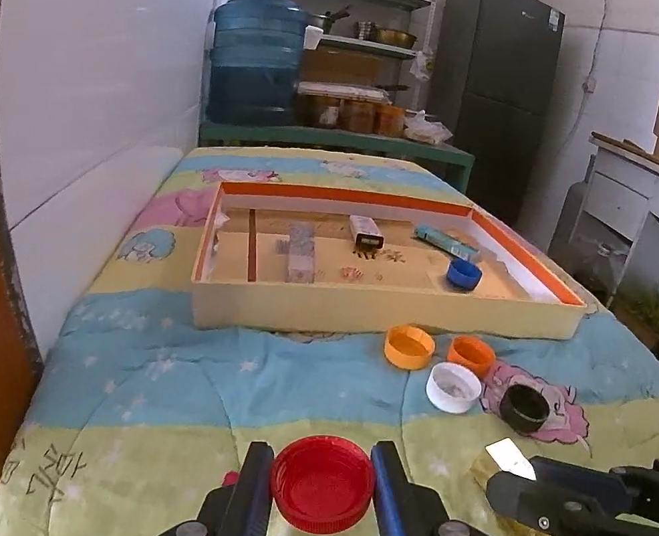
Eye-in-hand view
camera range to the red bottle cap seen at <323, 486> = 10.7 cm
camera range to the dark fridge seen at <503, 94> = 199.4 cm
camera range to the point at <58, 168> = 22.6 cm
